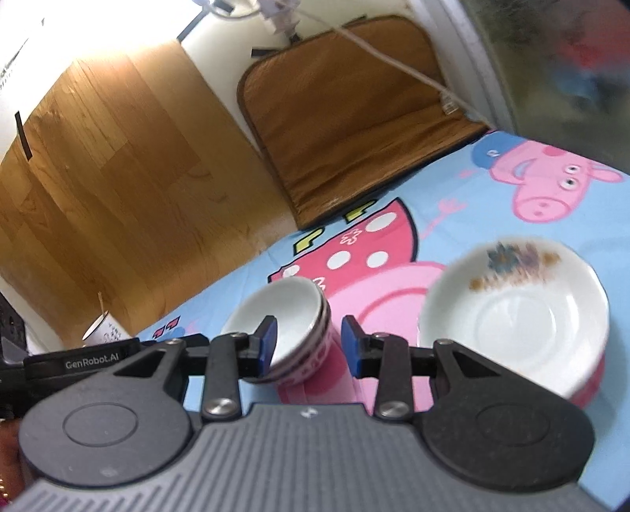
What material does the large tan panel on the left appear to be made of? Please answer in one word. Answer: Wood
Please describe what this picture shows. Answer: A gripper is held over a blue table covering with pink cartoon pig designs, on which there are a stack of bowls and a white dish with a floral decoration.
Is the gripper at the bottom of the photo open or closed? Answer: The gripper is open, with a gap between its two fingers.
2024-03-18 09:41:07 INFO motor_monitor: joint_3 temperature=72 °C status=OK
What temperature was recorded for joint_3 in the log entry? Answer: 72 °C
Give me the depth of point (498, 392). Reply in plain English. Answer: Looks like 5.3 centimeters.
